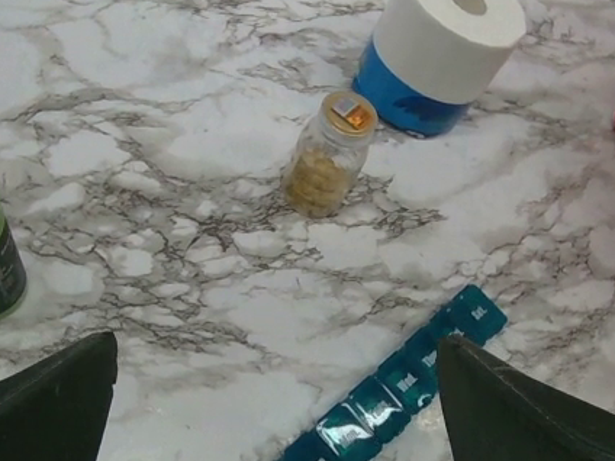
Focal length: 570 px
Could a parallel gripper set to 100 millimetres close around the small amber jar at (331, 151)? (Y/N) Y.
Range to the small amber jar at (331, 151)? Approx. 384 millimetres.
